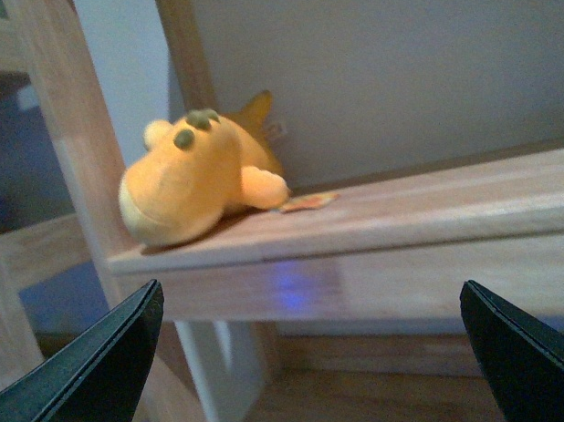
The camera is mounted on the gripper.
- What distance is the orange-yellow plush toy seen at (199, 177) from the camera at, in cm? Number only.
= 34.9
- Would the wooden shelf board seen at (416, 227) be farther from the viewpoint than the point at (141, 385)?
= yes
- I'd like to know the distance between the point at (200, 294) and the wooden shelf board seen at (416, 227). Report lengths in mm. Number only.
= 208
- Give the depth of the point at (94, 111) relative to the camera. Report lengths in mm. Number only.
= 392
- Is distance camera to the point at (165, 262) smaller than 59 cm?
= yes
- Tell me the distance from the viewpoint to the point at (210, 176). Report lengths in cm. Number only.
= 36.0
